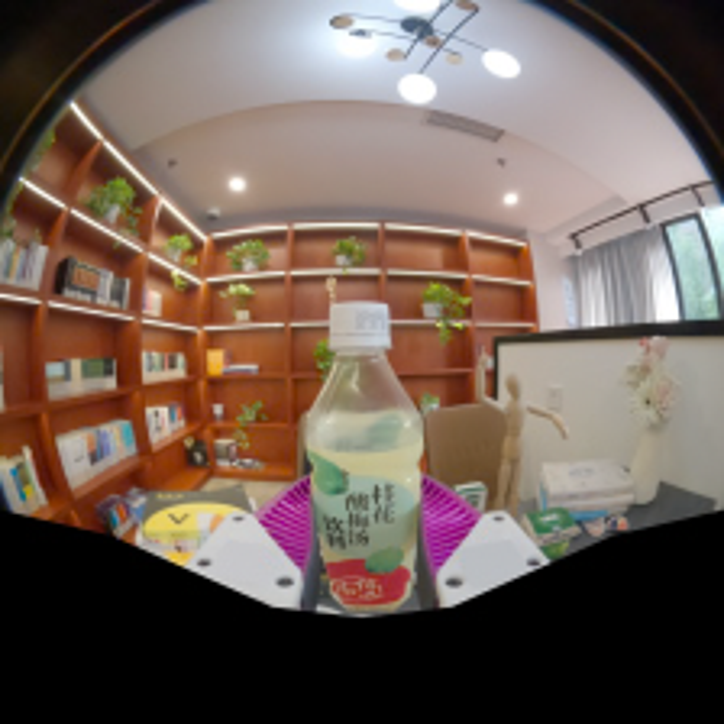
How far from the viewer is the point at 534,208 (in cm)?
199.5

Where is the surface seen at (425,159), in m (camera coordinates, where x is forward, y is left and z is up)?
(1.575, -0.429, 1.406)

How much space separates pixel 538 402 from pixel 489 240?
200.0cm

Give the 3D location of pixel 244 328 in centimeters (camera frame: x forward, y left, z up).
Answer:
(235.2, 106.8, 28.9)

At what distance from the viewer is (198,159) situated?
4.193 feet

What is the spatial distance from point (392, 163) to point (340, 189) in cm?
52.2

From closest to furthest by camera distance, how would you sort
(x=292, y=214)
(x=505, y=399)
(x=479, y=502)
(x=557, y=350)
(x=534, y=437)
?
(x=479, y=502) < (x=557, y=350) < (x=534, y=437) < (x=505, y=399) < (x=292, y=214)

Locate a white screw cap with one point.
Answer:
[363, 328]

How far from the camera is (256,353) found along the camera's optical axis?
7.853ft

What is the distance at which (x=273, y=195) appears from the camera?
1.980m

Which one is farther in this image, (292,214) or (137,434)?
(292,214)

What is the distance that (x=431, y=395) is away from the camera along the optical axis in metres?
2.520

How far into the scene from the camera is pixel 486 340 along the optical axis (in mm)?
2544

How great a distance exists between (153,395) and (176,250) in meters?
1.160

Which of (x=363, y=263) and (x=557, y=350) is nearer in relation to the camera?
(x=557, y=350)

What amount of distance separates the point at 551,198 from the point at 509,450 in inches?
99.11

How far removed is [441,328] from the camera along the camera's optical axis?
7.502 ft

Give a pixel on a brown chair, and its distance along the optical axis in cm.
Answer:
[473,444], 102.2 cm

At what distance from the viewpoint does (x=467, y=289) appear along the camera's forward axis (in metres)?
2.390
